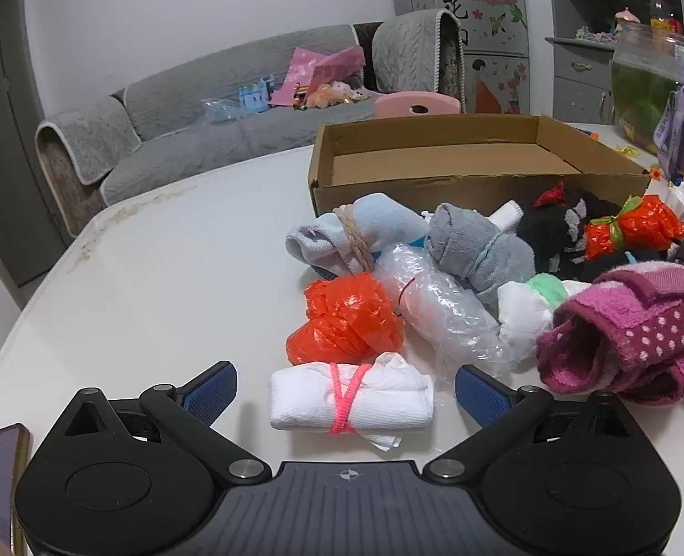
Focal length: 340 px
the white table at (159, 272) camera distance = 281 mm
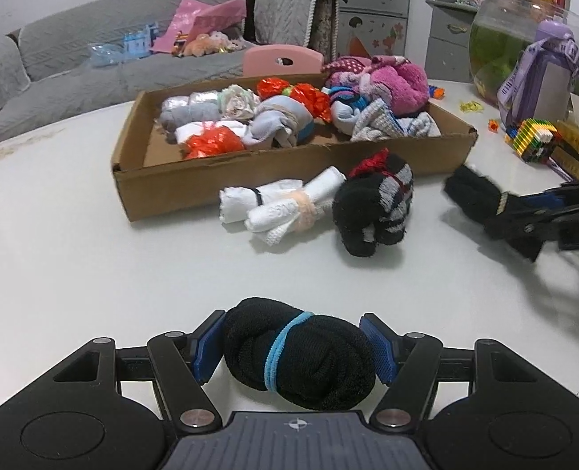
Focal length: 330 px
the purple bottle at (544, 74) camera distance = 325 mm
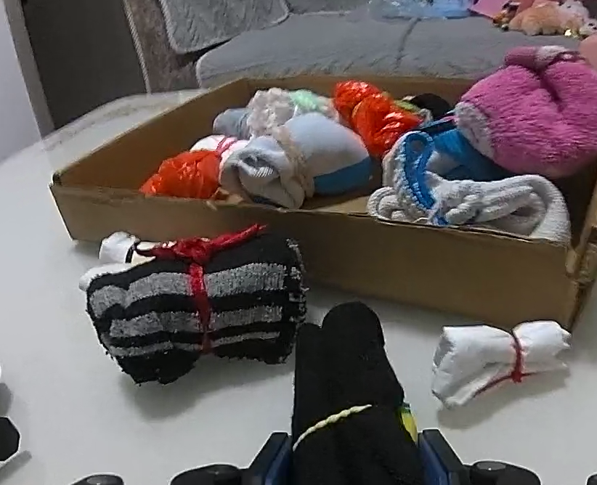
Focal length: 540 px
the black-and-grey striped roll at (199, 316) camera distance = 198 mm
